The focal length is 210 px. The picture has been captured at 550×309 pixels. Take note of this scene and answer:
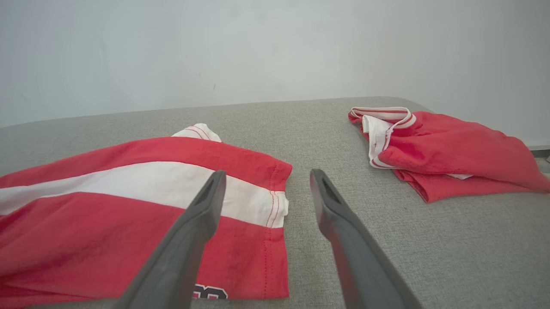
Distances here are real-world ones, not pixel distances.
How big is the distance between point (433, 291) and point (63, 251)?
280mm

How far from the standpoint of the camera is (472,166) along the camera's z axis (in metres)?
0.221

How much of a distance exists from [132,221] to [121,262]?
1.21 inches

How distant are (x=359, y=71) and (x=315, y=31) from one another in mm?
167

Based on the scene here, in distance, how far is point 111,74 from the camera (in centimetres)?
57.5

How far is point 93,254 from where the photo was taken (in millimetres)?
152

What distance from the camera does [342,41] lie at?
55.7cm

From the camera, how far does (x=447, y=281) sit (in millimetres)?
162

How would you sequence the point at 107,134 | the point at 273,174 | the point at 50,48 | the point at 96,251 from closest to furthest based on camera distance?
the point at 96,251, the point at 273,174, the point at 107,134, the point at 50,48

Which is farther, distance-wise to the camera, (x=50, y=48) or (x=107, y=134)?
(x=50, y=48)

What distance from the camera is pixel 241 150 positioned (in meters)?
0.216

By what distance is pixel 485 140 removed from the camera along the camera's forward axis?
24.4 cm

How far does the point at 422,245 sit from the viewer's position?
0.602 feet

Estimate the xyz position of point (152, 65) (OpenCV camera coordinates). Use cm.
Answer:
(-33.6, -29.0, 56.8)

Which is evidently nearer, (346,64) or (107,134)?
(107,134)

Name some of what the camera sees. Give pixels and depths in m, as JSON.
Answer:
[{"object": "shorts", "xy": [128, 205], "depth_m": 0.162}]

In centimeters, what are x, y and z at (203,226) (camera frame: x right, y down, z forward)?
(-2.8, 2.1, 8.1)

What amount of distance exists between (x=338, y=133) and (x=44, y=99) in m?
0.852
